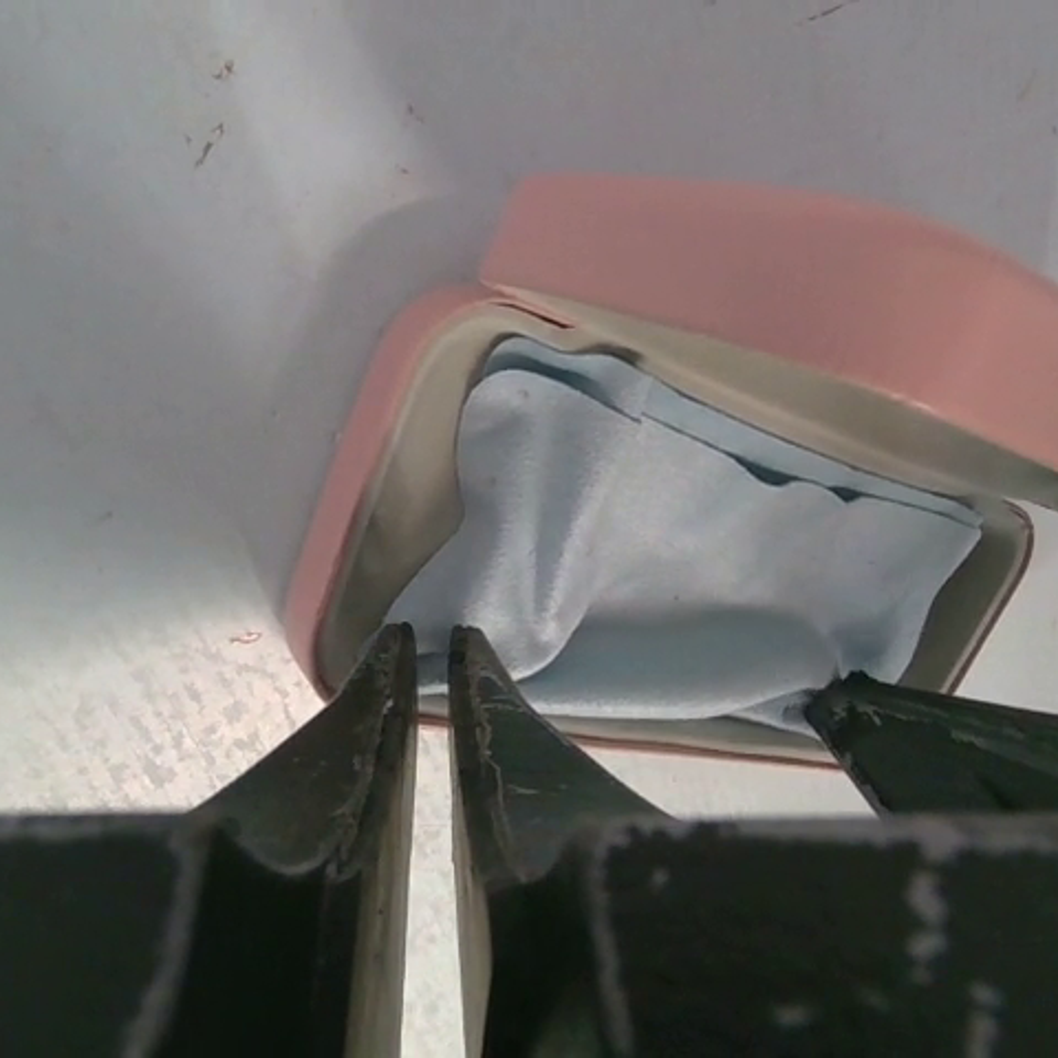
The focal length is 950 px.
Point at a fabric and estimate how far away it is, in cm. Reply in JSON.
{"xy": [693, 571], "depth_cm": 17.9}
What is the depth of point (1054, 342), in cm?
7.7
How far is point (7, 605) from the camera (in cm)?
13.3
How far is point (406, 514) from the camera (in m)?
0.146
